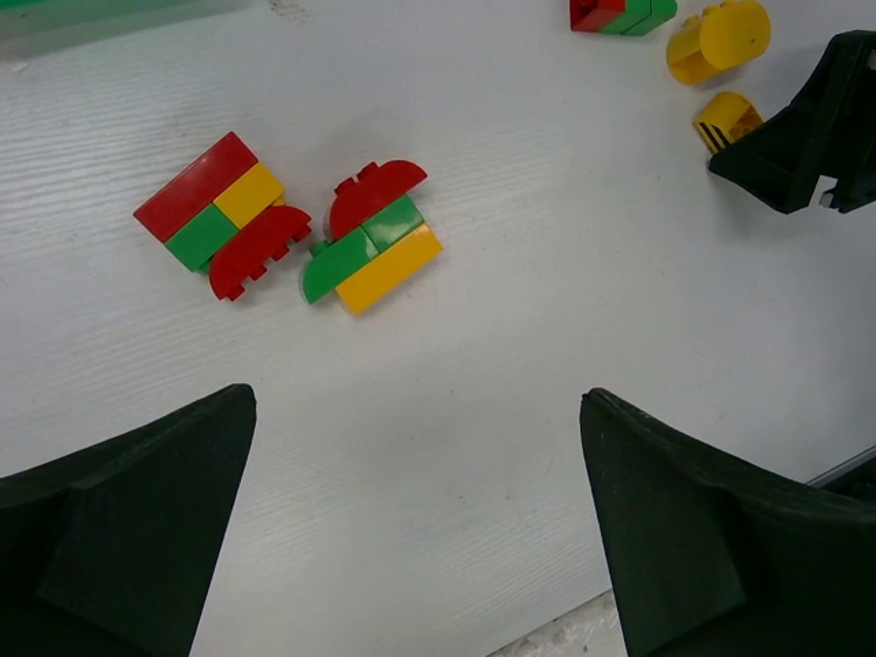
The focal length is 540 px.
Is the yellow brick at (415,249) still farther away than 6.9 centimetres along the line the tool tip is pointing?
yes

